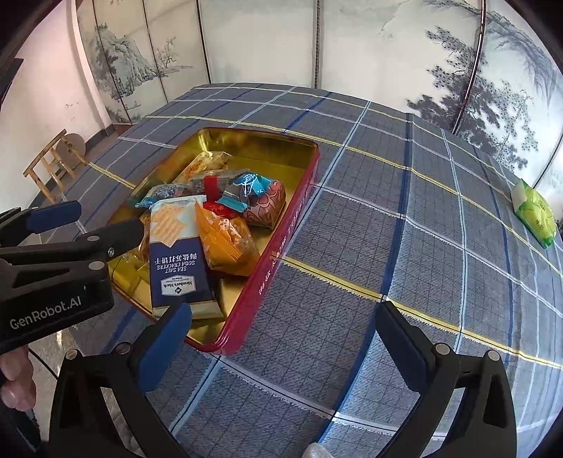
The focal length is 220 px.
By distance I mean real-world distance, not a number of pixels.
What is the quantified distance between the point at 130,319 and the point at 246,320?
0.425ft

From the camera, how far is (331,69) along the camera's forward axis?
1.777ft

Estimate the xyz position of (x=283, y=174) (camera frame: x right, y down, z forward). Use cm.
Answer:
(0.2, -8.4, 27.1)

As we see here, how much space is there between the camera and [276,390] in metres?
0.14

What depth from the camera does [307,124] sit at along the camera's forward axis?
355 millimetres

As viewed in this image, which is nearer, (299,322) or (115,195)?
(299,322)

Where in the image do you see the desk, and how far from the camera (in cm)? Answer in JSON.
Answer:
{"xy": [422, 218], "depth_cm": 22.9}

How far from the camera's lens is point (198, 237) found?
0.18 metres

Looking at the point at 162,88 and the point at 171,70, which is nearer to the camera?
the point at 171,70

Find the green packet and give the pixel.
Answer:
(534, 213)

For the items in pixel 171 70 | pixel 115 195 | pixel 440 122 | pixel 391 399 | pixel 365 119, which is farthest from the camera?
pixel 171 70

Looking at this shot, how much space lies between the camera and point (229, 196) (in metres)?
0.20

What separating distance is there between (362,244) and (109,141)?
10.083 ft

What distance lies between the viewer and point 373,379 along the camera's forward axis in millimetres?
139

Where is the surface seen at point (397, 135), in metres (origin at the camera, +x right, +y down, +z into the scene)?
(0.223, -0.202, 0.344)

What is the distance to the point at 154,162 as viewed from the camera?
31.3 centimetres

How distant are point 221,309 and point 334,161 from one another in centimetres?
24.3

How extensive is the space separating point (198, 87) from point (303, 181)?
68.6cm

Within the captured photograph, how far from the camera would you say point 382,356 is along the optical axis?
0.15 m
